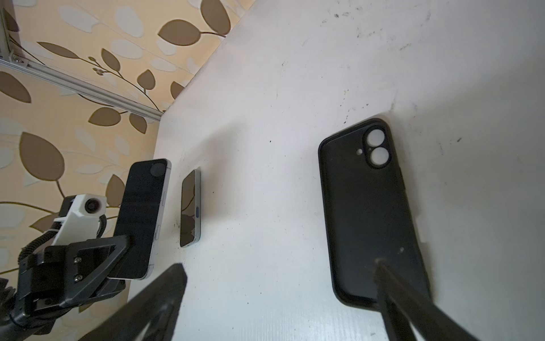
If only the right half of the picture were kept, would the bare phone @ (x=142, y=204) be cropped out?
yes
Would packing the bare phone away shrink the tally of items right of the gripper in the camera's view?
no
